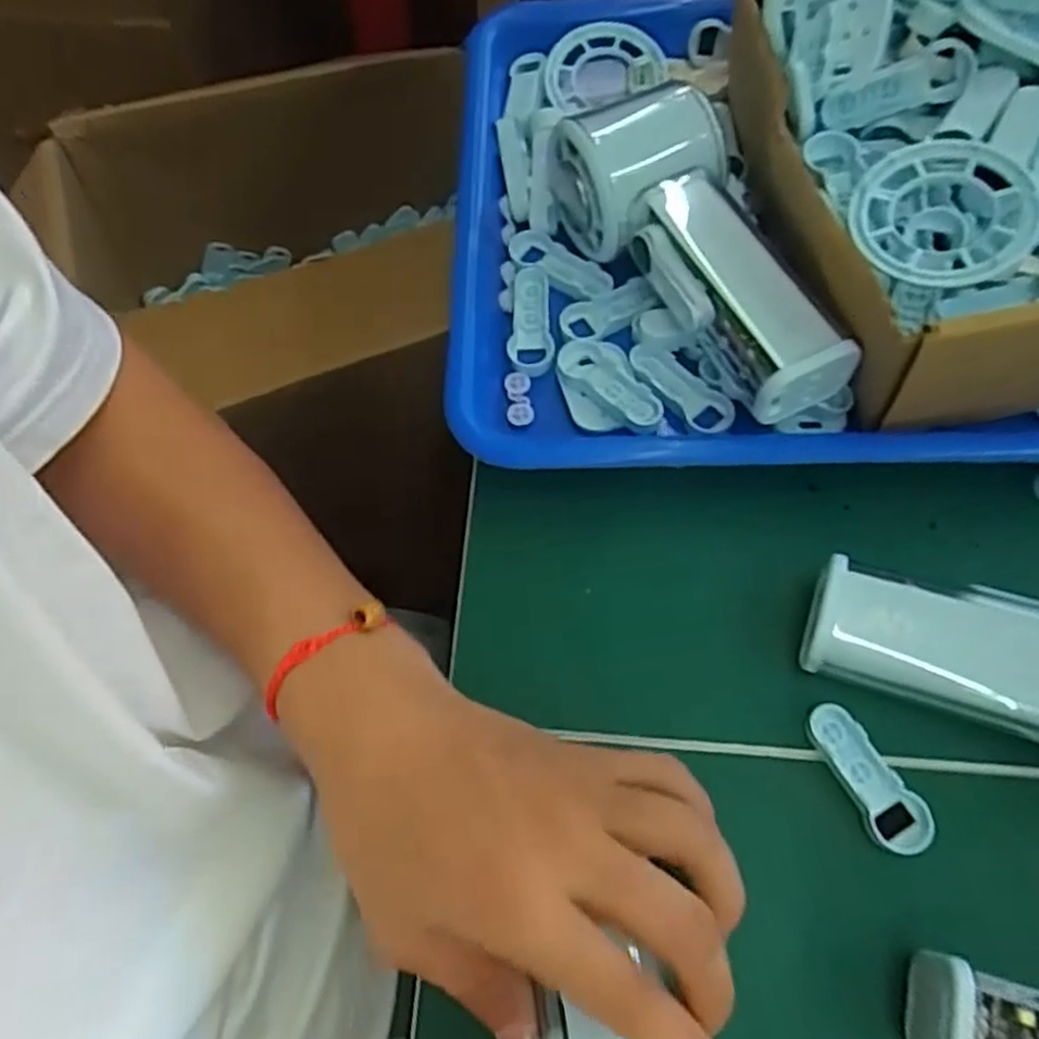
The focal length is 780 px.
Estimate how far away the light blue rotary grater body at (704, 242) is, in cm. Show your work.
Edge pixels: (599, 107), (787, 420)
True span ≈ 14.4 cm
Span in pixels = sqrt((787 - 599)^2 + (420 - 107)^2) = 365 px
Depth = focal length * true span / span in pixels = 780 * 14.4 / 365 = 30.8 cm
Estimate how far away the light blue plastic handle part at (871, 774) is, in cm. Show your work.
Edge pixels: (810, 712), (927, 850)
True span ≈ 6.0 cm
Span in pixels = sqrt((927 - 810)^2 + (850 - 712)^2) = 181 px
Depth = focal length * true span / span in pixels = 780 * 6.0 / 181 = 25.9 cm
